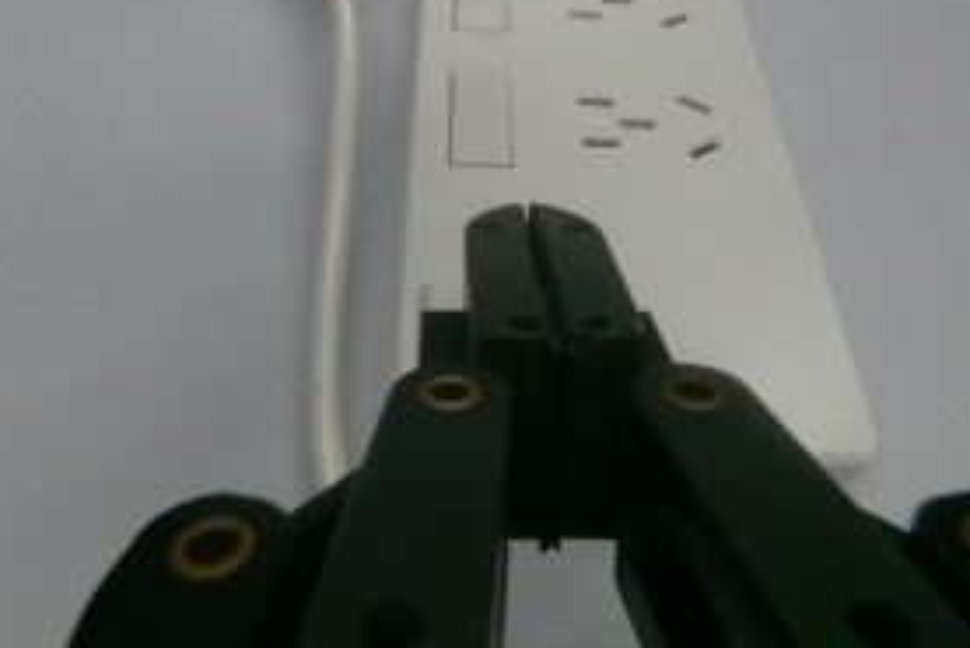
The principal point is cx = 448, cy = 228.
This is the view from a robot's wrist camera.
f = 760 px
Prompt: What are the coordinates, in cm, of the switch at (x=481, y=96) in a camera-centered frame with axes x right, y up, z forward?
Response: (0.7, 3.1, 17.6)

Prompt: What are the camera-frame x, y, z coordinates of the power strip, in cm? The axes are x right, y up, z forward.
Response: (3.3, 2.6, 17.4)

